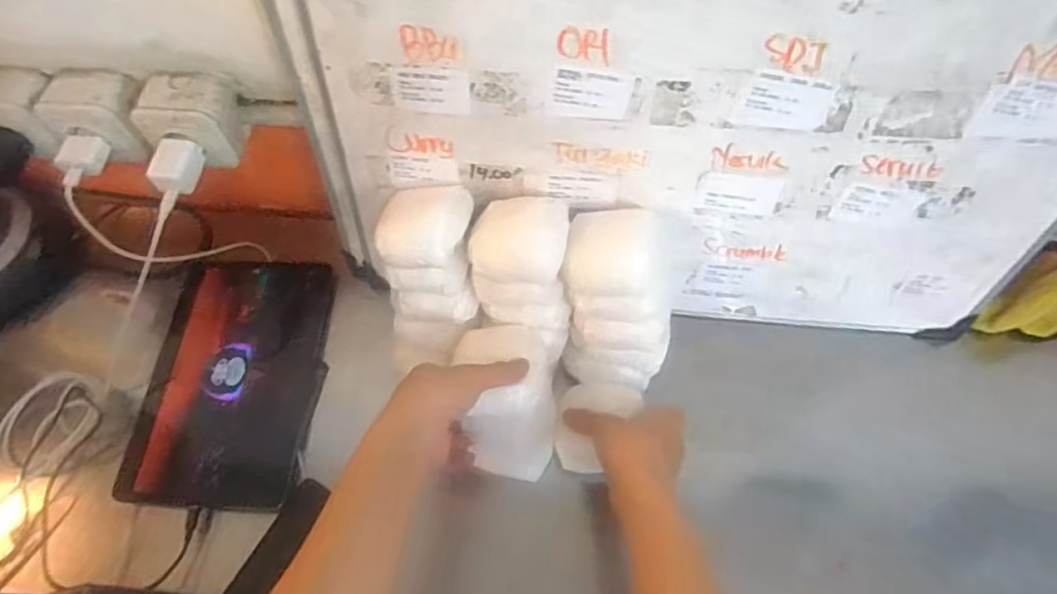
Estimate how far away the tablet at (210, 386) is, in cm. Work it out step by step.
Edges: (266, 262), (199, 507)
Physical span ≈ 25.9 cm
Span in the image = sqrt((266 - 199)^2 + (507 - 262)^2) = 254 px
Focal length ≈ 640 px
Distance from the camera = focal length * physical span / span in the image = 640 * 25.9 / 254 = 65.3 cm
